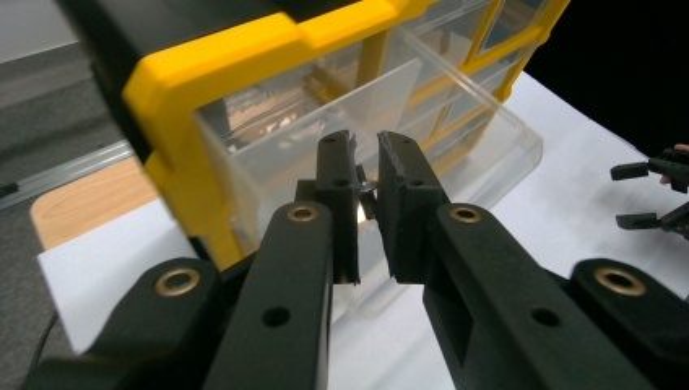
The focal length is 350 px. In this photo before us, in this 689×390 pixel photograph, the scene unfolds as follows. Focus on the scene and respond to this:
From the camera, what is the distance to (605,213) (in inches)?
20.36

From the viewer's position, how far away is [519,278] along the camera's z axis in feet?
0.201

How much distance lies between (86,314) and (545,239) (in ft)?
1.827

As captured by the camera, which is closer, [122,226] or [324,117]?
[324,117]

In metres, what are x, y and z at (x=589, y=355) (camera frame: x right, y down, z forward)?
(0.033, 0.022, 0.048)

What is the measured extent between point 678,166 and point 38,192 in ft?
5.226

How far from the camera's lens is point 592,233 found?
495 mm

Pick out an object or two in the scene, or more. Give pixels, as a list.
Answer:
- clear drawer (455, 122)

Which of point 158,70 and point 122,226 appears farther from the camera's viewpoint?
point 122,226

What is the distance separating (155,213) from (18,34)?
147.5 cm

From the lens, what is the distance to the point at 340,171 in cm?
9.5

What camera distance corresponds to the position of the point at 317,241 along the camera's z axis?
0.071 m

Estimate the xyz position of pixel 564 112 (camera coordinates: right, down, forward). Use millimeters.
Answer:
(395, -148, 629)

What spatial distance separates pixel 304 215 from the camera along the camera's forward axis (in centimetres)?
8.3

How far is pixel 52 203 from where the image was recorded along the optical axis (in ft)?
1.473

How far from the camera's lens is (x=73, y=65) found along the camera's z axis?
1.464 m

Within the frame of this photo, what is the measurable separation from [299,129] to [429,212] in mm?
82

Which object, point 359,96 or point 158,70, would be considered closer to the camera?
point 158,70
